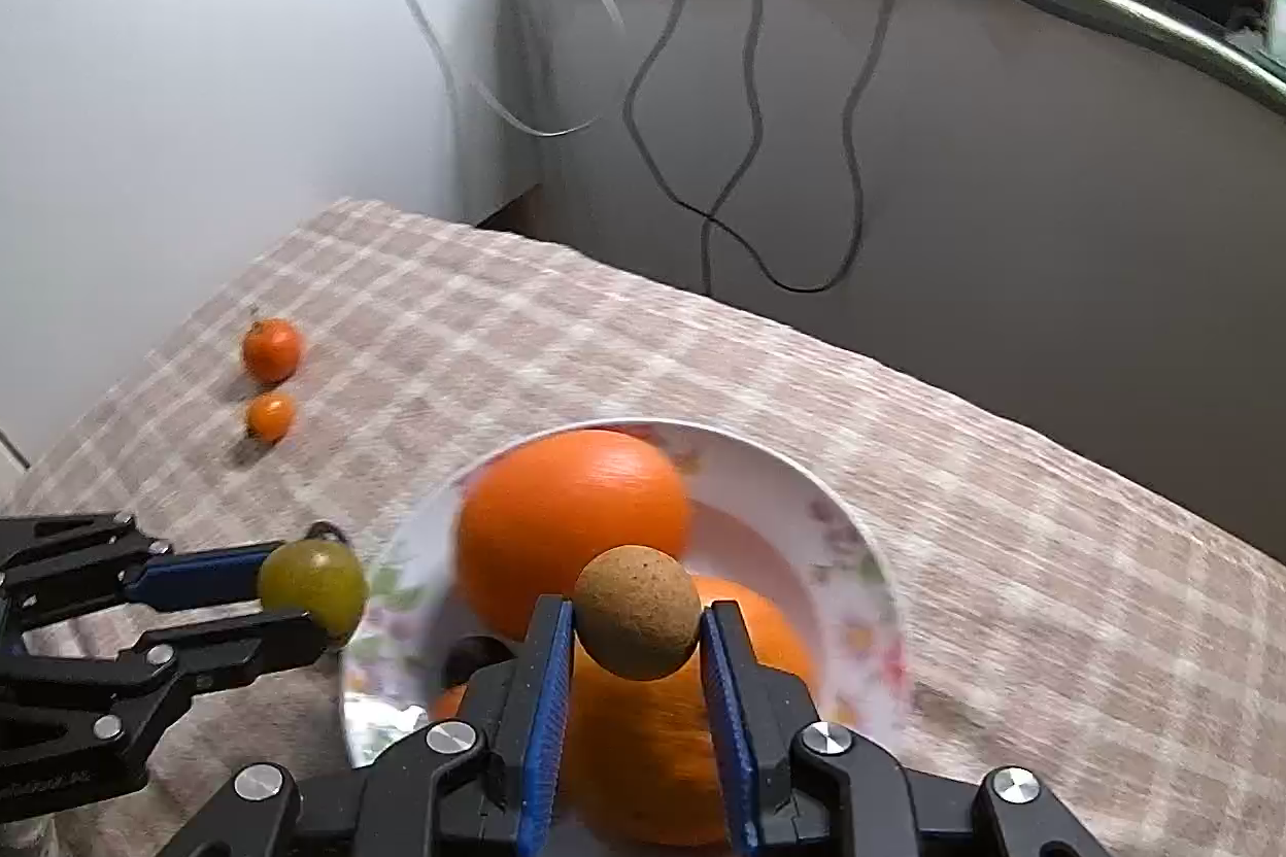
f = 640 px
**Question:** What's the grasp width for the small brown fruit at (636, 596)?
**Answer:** About 1.0 inches.

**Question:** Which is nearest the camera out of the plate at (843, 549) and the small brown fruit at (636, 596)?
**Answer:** The small brown fruit.

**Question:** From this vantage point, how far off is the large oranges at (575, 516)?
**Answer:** About 6.8 inches.

